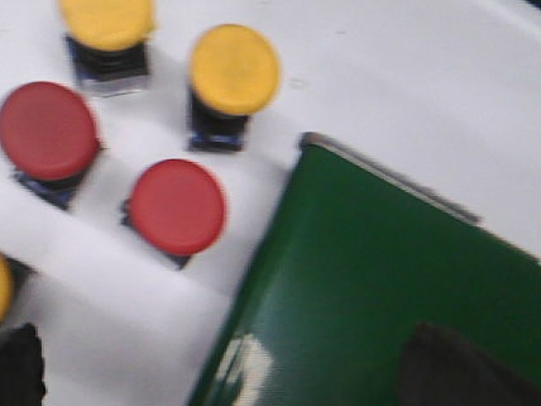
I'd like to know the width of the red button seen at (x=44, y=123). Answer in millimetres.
34 mm.
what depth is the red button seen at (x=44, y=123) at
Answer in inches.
9.3 in.
